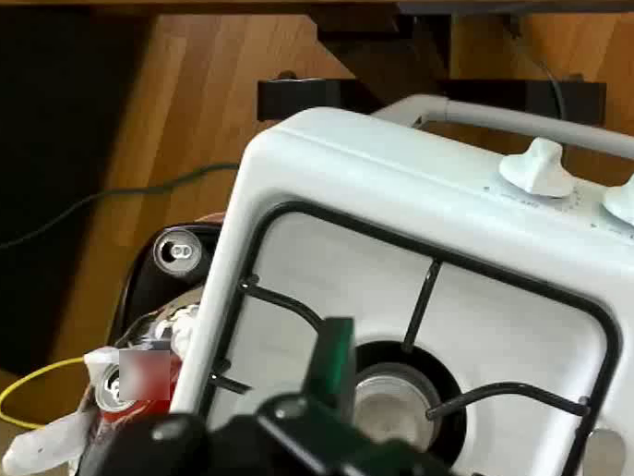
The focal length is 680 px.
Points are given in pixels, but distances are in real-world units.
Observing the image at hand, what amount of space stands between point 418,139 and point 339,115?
55 mm

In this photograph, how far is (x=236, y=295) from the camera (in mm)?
426

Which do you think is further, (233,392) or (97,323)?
(97,323)

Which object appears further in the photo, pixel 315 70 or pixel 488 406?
pixel 315 70

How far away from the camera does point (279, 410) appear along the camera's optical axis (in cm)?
11.4

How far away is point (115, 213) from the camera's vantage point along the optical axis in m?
1.50

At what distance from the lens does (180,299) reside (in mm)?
763

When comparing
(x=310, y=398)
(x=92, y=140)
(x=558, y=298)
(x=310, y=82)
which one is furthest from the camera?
(x=92, y=140)

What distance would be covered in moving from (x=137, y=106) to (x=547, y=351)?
1239 mm

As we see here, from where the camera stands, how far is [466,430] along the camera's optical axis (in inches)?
16.28

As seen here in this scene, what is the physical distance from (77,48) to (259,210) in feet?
4.06

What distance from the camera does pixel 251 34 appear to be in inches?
55.13

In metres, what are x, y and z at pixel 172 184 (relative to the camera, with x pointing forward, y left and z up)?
(1.450, 0.293, 0.108)

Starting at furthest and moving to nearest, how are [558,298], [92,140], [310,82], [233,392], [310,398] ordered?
[92,140] → [310,82] → [233,392] → [558,298] → [310,398]

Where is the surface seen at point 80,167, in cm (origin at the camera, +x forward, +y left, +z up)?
(151.4, 49.1, 14.6)

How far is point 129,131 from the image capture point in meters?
1.48

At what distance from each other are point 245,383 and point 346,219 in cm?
12.3

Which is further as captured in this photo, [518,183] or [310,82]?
[310,82]

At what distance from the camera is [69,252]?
1532mm

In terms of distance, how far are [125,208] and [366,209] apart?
1.17 metres

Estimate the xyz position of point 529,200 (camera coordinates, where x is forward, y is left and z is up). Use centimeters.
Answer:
(40.9, -13.2, 2.4)

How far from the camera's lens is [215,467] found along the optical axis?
0.11m
